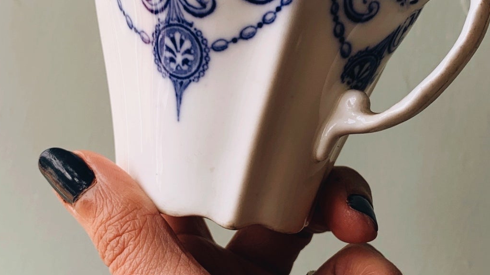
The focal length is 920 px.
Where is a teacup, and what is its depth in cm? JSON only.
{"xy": [256, 51], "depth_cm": 18.4}
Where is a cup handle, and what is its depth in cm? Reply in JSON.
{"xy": [439, 76], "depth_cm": 18.7}
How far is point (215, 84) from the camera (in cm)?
18.8
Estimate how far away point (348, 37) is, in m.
0.19
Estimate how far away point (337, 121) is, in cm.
19.8
